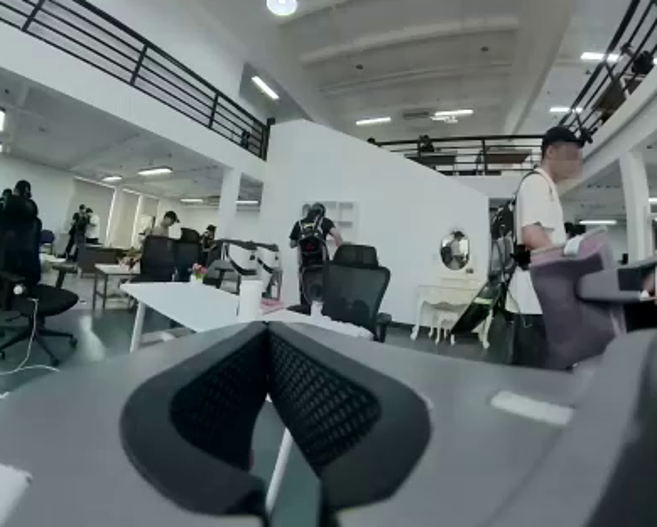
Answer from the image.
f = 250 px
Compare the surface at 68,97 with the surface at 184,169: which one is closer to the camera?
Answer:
The surface at 68,97.
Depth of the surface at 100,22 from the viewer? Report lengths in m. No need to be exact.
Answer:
1.4 m.
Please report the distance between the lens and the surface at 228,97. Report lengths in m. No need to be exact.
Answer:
3.7 m.
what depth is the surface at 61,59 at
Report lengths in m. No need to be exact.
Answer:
1.2 m.
